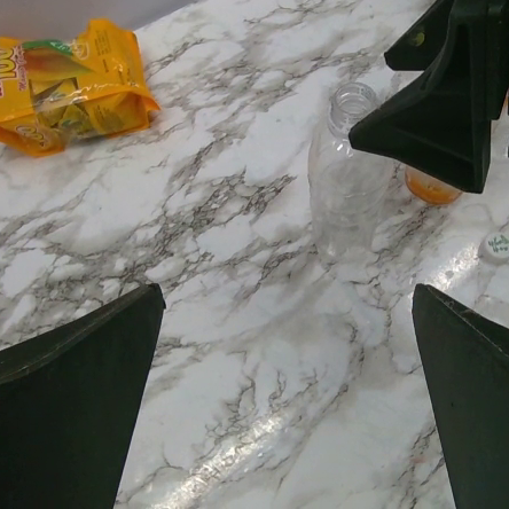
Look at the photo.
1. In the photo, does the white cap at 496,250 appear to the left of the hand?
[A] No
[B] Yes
A
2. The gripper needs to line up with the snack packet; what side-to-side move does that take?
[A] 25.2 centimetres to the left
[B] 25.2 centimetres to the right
A
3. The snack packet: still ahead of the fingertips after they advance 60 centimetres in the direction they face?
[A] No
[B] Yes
A
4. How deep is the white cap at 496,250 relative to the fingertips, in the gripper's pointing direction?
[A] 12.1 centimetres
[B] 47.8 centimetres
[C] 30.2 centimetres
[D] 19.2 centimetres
D
